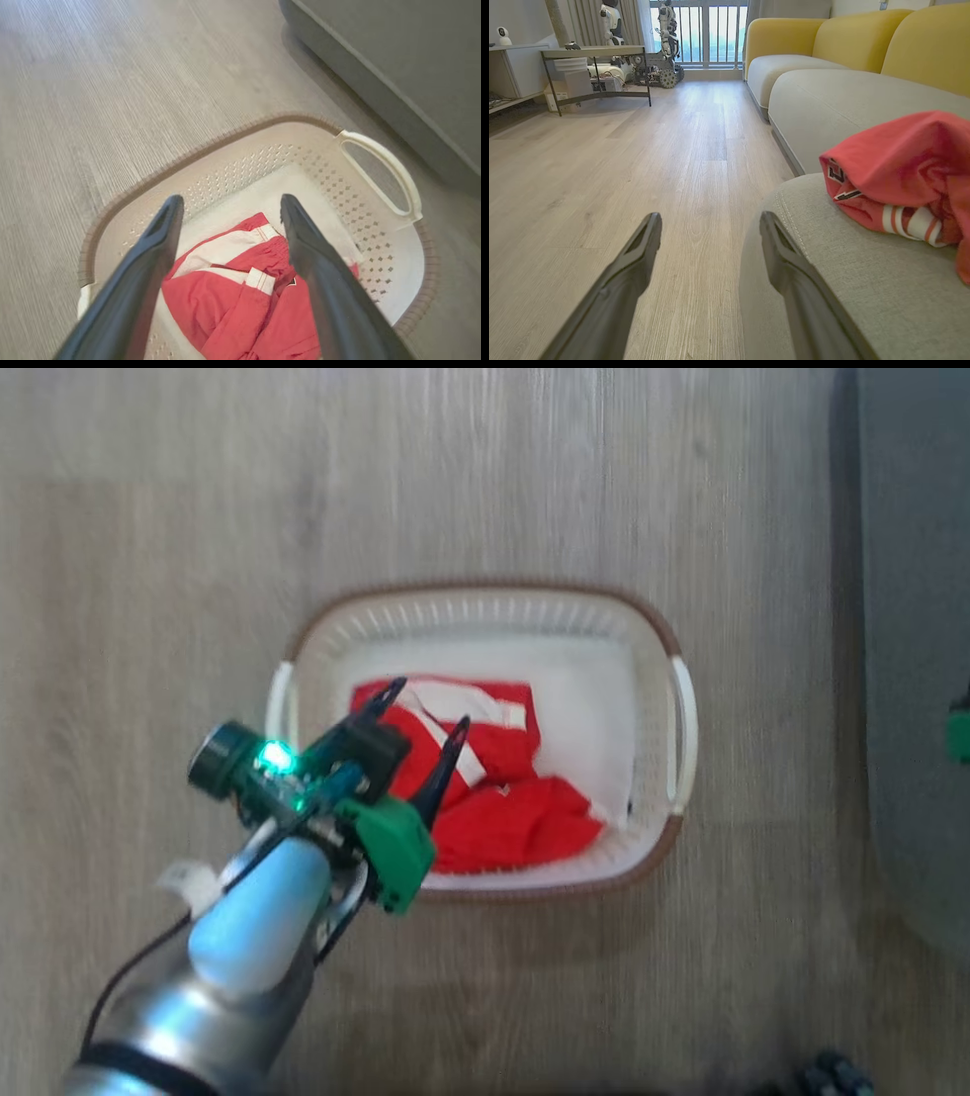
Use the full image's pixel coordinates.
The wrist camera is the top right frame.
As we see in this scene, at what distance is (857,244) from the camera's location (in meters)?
0.234

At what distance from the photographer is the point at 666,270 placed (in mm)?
633

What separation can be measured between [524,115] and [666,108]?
1.183 metres

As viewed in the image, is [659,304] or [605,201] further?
[605,201]

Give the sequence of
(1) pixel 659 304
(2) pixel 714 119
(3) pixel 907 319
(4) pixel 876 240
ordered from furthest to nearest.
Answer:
(2) pixel 714 119, (1) pixel 659 304, (4) pixel 876 240, (3) pixel 907 319

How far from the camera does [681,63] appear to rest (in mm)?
3460

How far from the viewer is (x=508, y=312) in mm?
509

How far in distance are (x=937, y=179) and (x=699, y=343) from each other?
0.486 m

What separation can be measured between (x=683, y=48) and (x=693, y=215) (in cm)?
329.4

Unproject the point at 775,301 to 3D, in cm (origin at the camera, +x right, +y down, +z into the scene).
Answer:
(4.3, 11.6, 24.0)

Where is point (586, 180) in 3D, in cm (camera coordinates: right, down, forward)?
(-62.0, 0.4, 102.3)

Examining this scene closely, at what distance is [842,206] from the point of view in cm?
26.7

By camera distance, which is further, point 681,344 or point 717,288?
point 717,288

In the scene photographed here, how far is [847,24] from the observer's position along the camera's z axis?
1.792m

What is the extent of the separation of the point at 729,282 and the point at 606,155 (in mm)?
977

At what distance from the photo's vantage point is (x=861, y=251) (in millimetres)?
227

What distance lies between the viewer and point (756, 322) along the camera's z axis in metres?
0.280
